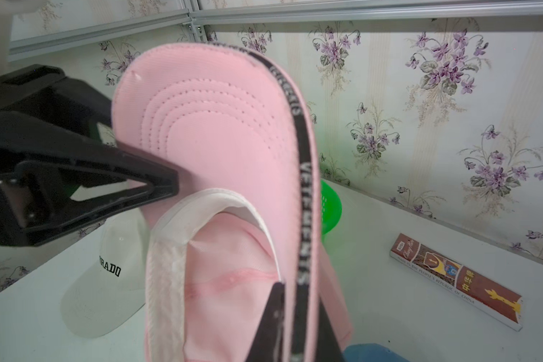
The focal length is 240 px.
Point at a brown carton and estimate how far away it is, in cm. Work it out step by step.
Location: (456, 280)
Edge pixels: (453, 292), (468, 267)
Span in the image = √((468 − 453)² + (292 − 267)²) = 29 px
True span ≈ 5.0 cm
Distance = focal length × true span ÷ span in the image = 240 × 5.0 ÷ 29 = 41.4 cm
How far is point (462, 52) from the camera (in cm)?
39.3
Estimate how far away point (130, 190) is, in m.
0.140
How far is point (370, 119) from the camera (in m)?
0.544
